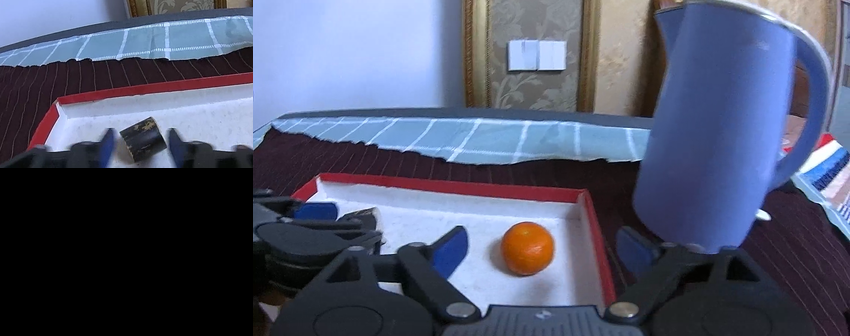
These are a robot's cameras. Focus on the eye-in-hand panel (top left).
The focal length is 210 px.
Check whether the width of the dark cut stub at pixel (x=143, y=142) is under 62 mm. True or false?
True.
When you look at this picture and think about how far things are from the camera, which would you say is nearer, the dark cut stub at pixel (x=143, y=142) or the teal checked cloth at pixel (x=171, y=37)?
The dark cut stub.
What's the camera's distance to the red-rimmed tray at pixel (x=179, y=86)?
228 mm.
